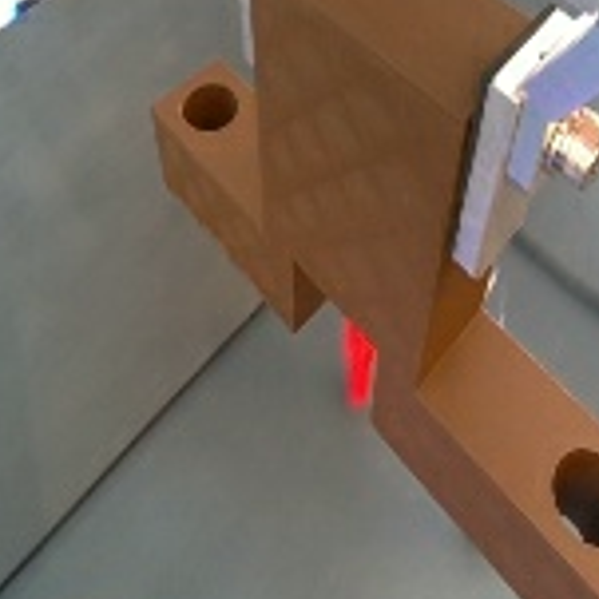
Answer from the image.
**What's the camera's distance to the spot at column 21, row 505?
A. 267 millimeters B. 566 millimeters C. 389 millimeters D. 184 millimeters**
C. 389 millimeters

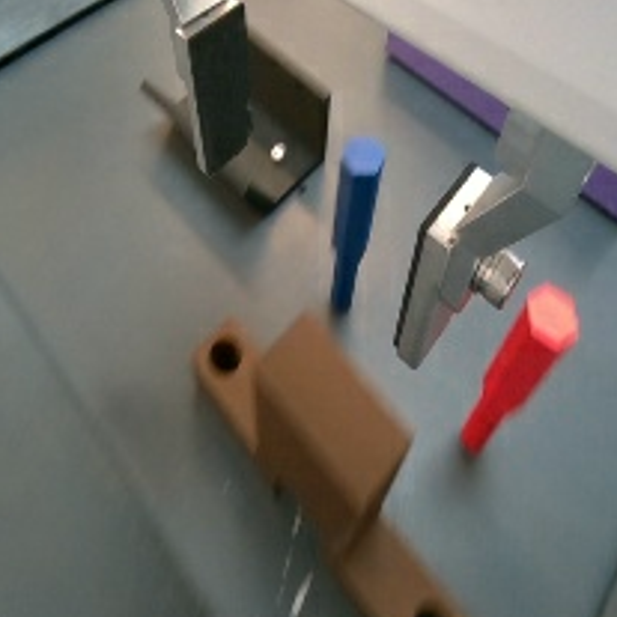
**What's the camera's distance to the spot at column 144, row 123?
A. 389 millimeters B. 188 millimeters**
A. 389 millimeters

